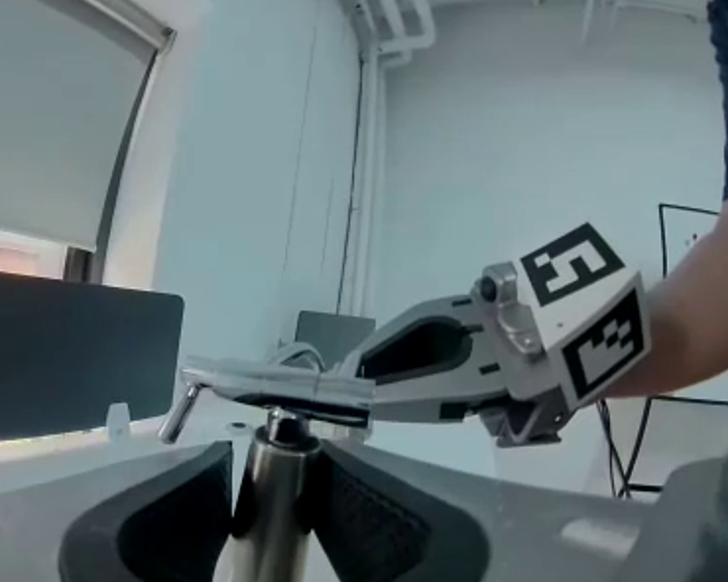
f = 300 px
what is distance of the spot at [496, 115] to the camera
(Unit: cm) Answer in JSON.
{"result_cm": 169.7}
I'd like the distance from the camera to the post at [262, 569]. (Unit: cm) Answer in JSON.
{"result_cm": 8.0}
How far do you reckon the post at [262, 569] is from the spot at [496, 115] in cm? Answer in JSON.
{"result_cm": 217.8}
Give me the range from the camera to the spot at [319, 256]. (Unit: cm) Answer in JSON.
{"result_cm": 123.7}
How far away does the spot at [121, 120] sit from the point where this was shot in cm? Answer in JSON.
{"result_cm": 52.6}
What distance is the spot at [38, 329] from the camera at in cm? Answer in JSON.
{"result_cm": 23.7}
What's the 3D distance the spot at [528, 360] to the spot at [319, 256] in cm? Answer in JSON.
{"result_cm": 111.9}
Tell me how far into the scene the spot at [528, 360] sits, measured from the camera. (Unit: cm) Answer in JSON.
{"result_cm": 16.9}
